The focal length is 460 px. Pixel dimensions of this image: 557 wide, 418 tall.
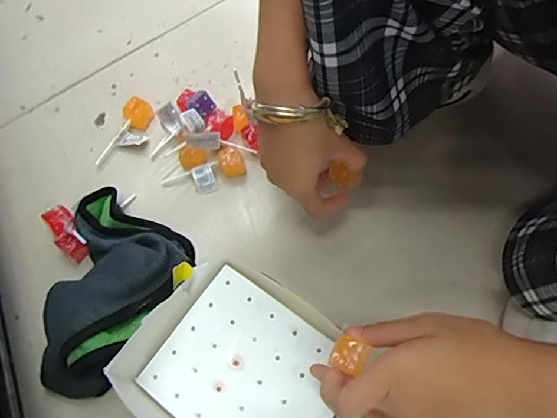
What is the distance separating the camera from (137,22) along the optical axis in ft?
1.996

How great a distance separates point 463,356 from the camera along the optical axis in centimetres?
27.2

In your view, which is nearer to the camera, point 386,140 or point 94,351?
point 94,351

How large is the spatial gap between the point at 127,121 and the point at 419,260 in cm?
35.4

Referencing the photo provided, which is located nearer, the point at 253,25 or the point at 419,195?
the point at 419,195

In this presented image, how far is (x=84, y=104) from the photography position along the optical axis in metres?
0.558

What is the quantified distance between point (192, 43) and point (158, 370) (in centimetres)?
40.4

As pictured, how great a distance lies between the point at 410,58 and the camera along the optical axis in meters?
0.369

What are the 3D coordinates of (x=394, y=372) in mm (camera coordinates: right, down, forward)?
(70, 99, 277)

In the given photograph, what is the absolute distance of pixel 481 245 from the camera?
0.453 m

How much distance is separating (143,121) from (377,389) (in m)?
0.397

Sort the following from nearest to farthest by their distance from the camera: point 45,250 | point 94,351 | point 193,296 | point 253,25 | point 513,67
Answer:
1. point 94,351
2. point 193,296
3. point 45,250
4. point 513,67
5. point 253,25

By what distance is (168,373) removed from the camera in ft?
1.254

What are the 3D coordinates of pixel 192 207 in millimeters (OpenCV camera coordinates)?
(-91, -2, 487)

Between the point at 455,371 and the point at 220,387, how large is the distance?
0.627 ft

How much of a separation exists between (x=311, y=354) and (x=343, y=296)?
0.078 m

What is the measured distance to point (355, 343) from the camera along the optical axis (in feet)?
1.019

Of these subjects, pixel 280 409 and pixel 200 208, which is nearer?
pixel 280 409

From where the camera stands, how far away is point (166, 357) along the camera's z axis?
15.26 inches

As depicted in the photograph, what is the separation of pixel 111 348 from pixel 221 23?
0.427 meters

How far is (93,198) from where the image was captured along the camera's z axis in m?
0.468

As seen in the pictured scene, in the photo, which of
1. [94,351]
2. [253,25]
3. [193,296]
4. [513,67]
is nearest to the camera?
[94,351]

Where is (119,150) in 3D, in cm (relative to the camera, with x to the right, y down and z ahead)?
(-17.9, -6.6, 51.7)
